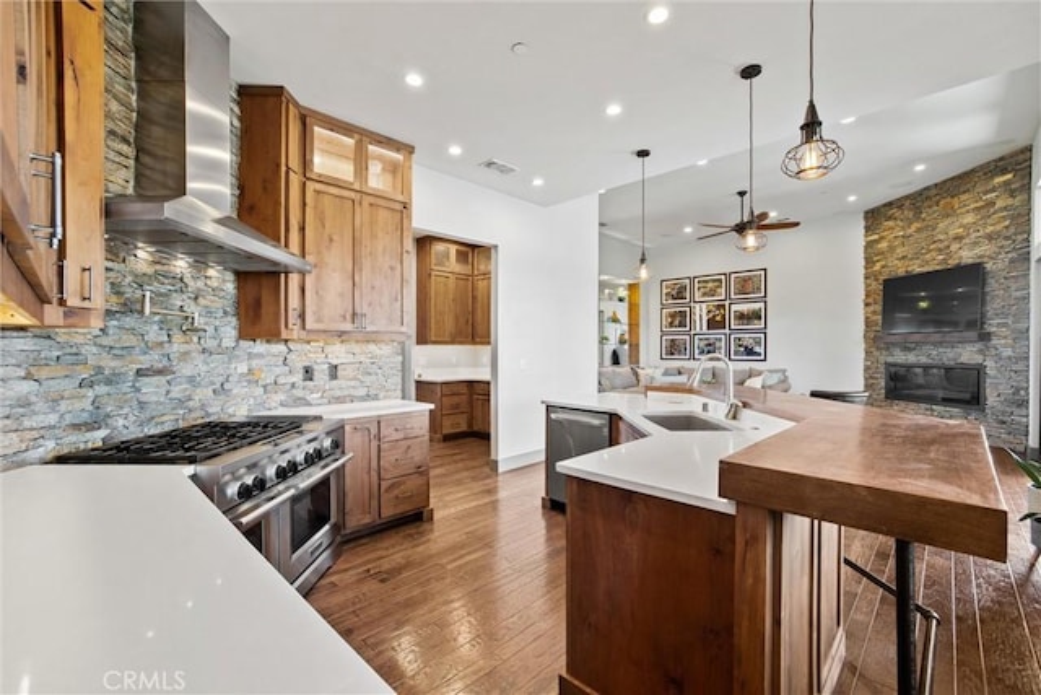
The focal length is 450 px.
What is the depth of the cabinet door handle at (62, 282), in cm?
147.5
